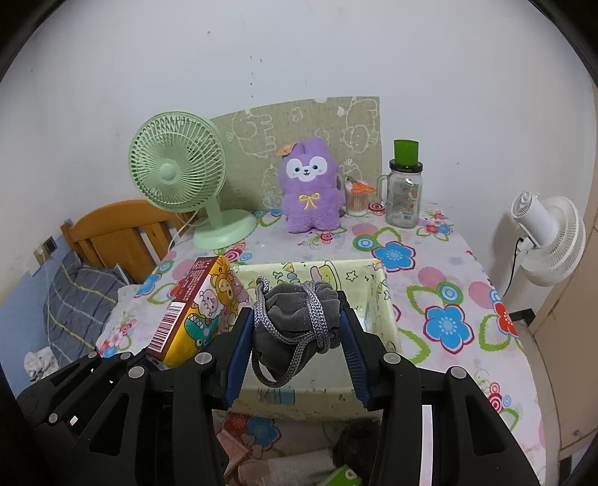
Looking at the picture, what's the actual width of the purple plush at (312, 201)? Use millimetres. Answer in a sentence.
The purple plush at (312, 201) is roughly 119mm across.

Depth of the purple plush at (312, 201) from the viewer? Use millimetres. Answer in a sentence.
The distance from the camera to the purple plush at (312, 201) comes out to 468mm.

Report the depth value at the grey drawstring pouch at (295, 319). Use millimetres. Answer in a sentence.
In camera coordinates, the grey drawstring pouch at (295, 319) has a depth of 113mm.

